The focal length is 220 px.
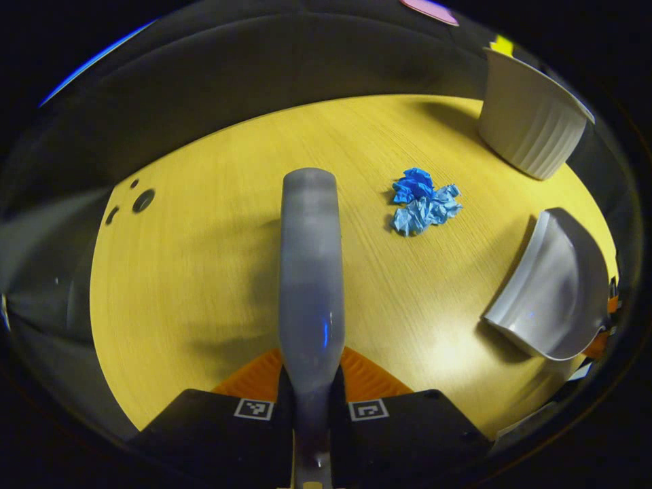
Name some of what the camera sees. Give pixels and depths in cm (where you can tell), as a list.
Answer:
- table (198, 271): 19.3 cm
- dustpan (551, 289)

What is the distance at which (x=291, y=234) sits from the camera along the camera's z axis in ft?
0.40

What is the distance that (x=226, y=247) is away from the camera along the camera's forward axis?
0.672 feet

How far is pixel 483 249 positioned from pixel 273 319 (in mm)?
230

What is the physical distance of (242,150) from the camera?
28.5cm

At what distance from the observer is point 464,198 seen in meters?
0.23

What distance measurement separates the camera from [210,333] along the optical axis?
162 millimetres

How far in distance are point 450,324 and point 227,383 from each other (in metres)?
0.18

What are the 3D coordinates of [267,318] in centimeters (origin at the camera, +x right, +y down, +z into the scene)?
(-4.9, 7.2, 17.1)

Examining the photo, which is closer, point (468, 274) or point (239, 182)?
point (468, 274)

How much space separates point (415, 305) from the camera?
0.569 ft

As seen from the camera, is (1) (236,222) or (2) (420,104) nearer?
(1) (236,222)

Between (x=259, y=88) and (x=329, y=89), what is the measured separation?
14.1cm

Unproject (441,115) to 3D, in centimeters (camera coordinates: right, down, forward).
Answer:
(25.2, -31.2, 33.9)

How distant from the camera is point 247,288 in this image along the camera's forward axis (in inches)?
7.24

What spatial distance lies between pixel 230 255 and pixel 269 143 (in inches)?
8.14

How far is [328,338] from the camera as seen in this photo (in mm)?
101

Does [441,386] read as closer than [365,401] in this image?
No
